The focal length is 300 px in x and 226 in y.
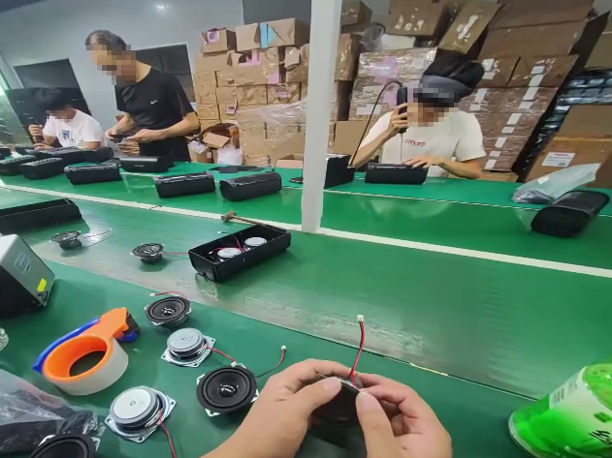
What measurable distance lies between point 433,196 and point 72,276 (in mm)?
1319

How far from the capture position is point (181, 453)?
0.272 m

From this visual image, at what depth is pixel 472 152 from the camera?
142.4cm

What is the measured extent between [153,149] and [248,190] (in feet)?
3.237

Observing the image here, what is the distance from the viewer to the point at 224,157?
3897mm

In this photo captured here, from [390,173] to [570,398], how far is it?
3.695ft

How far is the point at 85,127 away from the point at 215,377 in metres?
2.778

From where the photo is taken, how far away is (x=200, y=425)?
0.999 feet

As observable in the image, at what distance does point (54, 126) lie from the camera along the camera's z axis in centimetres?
224.7

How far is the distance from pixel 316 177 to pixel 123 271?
1.772 feet

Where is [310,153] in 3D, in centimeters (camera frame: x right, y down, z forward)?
(0.3, -22.3, 72.1)

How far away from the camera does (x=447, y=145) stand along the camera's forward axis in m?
1.448

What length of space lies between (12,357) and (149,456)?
1.021ft

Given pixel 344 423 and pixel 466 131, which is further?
pixel 466 131

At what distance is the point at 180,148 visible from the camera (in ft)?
5.846

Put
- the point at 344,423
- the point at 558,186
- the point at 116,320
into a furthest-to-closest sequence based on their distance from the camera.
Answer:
the point at 558,186 > the point at 116,320 > the point at 344,423

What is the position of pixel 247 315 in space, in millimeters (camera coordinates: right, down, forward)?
(-102, 196, 490)

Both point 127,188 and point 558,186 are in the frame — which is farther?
point 127,188

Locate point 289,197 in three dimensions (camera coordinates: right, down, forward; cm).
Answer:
(-7.7, -16.5, 127.2)

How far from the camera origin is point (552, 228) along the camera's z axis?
0.871m

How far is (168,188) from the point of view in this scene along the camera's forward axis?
1.107 metres

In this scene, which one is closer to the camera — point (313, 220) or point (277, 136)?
point (313, 220)

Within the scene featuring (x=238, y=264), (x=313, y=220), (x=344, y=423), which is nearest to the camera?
(x=344, y=423)
